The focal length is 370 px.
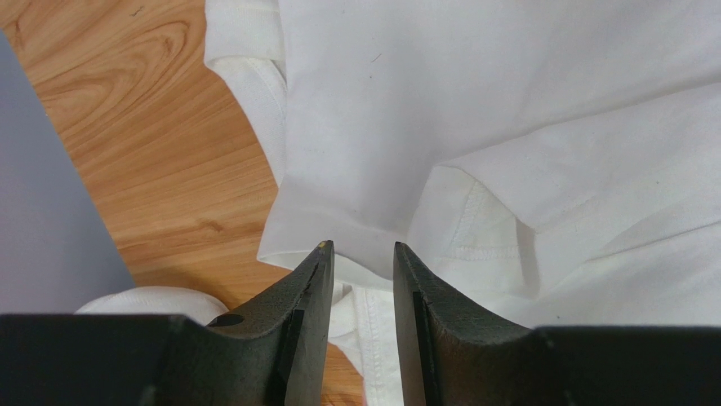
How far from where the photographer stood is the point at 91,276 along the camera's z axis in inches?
12.13

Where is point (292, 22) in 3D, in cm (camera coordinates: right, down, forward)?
(-3.6, -8.9, 17.6)

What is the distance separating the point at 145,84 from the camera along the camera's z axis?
229 mm

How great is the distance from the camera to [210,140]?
224 millimetres

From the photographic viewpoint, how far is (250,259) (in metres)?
0.245

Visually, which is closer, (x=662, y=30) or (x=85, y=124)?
(x=662, y=30)

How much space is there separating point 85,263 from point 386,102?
29.8cm

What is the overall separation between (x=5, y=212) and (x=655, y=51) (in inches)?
16.70

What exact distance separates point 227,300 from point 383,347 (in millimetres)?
124

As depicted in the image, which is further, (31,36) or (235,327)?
(31,36)

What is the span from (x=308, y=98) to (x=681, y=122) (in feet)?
0.513

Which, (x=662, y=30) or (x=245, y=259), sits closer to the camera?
(x=662, y=30)

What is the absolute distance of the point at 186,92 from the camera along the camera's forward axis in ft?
0.720

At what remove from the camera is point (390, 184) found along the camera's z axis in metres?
0.183

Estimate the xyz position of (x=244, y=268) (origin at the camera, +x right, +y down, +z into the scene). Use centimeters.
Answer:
(-8.3, 4.2, 25.0)

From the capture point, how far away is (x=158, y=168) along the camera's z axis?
0.816ft

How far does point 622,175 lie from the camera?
142mm

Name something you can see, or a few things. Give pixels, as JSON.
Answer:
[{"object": "sleeve hem", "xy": [338, 241]}]
